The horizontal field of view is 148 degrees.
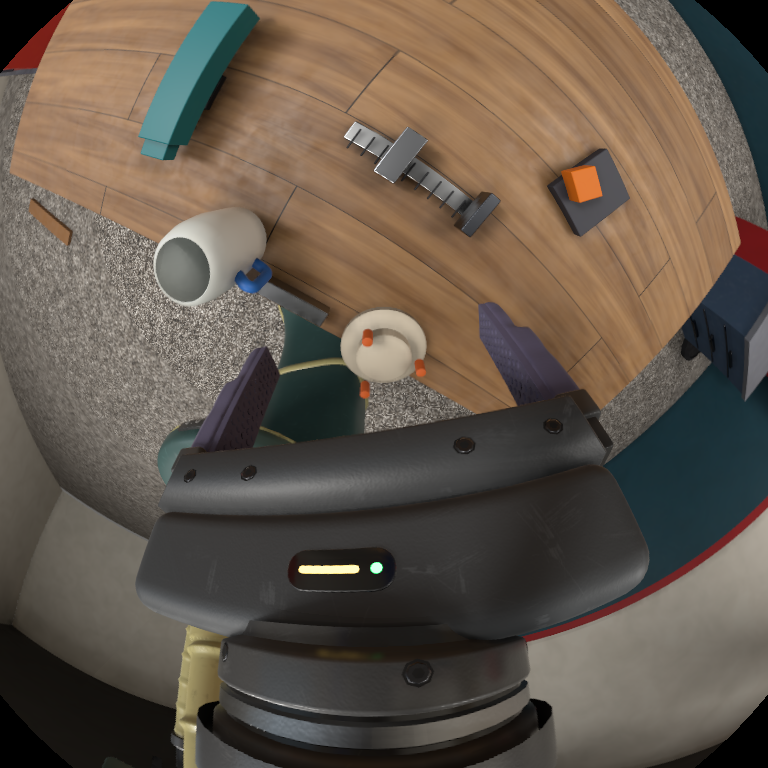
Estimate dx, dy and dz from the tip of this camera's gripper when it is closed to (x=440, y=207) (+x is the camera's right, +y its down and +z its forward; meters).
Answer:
(0.085, -0.224, 0.210)

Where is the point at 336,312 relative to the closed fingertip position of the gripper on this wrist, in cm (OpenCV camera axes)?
(-7.3, -9.7, 33.3)

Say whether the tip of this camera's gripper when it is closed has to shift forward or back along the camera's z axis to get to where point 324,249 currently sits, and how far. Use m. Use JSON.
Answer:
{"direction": "forward", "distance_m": 0.265}

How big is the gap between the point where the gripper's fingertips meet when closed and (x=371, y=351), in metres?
0.326

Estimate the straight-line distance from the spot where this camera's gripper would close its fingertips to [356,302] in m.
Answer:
0.343

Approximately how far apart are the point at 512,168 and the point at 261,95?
0.383 metres

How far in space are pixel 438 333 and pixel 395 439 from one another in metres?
0.469

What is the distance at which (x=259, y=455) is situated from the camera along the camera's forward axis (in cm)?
6.9

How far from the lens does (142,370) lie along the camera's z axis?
1.545m

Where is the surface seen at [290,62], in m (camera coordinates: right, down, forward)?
(-0.130, -0.447, 0.223)

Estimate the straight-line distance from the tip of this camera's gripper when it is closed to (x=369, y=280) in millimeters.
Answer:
331

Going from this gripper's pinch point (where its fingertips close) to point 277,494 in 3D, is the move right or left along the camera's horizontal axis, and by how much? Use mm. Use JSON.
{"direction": "left", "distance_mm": 17}

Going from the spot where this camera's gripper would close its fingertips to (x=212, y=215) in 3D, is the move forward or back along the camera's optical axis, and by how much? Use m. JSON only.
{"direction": "forward", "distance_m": 0.129}

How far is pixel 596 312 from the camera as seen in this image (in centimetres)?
48.0

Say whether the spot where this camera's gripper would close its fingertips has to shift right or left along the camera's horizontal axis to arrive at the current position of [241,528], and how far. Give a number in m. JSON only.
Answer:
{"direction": "left", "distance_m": 0.024}

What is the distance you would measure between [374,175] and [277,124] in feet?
0.544

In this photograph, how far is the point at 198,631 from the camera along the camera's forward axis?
0.670 feet

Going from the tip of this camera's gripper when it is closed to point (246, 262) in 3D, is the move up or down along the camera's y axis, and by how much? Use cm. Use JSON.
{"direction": "up", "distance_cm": 13.5}

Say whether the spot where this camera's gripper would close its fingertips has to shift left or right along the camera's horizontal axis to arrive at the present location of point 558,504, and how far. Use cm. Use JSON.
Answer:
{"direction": "right", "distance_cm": 3.7}

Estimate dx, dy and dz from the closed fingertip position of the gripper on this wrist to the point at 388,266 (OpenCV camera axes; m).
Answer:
(0.013, -0.159, 0.286)
